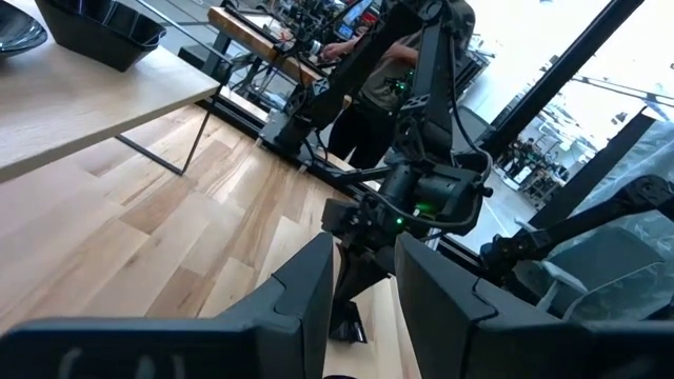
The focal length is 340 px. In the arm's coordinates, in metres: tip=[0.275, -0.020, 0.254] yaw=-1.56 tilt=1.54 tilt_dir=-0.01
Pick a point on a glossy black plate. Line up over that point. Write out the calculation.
Glossy black plate: pixel (22, 31)
Going straight down, the gripper lands: below the picture
Offset right in the picture: about -0.242 m
Offset up in the picture: about 0.178 m
Picture right, in the arm's axes = (cos(yaw), sin(yaw)) = (cos(-1.56), sin(-1.56)) = (0.011, -1.000)
Picture up, in the arm's axes = (-sin(yaw), cos(yaw)) = (1.000, 0.011)
Move = offset right * picture right + offset up * picture up = -0.242 * (0.011, -1.000) + 0.178 * (1.000, 0.011) = (0.175, 0.244) m
New position = tip + move = (0.275, -0.020) + (0.175, 0.244) = (0.450, 0.224) m
Distance to move = sqrt(0.175^2 + 0.244^2) = 0.300 m
Lined up to begin with (within 0.02 m)? 0.300 >= 0.02, so no
